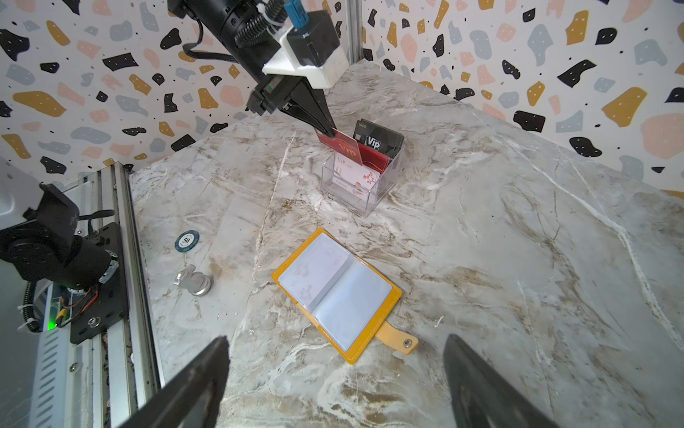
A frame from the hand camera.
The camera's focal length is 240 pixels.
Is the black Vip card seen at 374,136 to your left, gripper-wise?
nope
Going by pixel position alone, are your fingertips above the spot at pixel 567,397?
yep
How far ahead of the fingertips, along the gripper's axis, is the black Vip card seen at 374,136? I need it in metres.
roughly 0.362m
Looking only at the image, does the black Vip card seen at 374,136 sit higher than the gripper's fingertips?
yep
